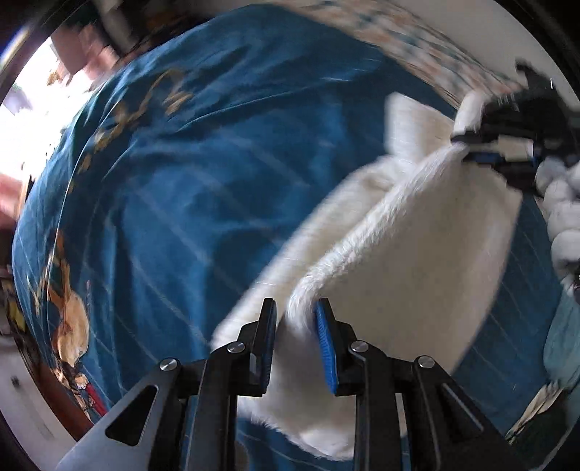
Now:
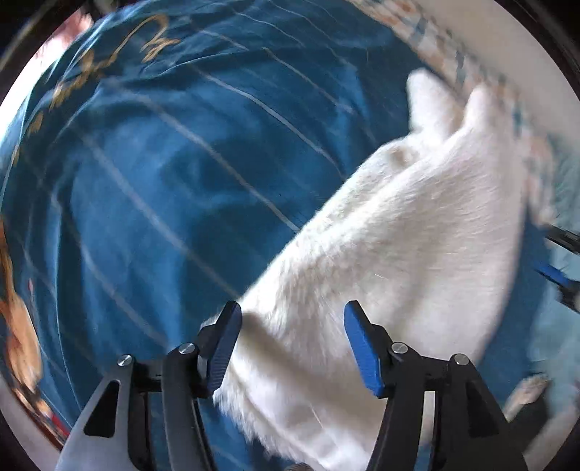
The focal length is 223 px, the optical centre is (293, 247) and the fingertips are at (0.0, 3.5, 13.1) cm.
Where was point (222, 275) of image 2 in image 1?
[233, 278]
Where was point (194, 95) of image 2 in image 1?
[208, 146]
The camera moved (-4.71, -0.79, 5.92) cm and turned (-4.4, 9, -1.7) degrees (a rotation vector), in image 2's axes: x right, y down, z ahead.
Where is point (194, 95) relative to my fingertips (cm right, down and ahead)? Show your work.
Match in image 1: (208, 146)
Lens distortion: too large to triangulate
Estimated depth ≈ 15.5 cm
Right of the camera ≈ -9.1 cm
Down from the camera ≈ -13.9 cm
Offset = (right, down, depth) - fingertips = (-9.1, -13.9, 15.5) - (0.0, 3.5, 13.1) = (-9.1, -17.4, 2.4) cm
Between the fingers? no
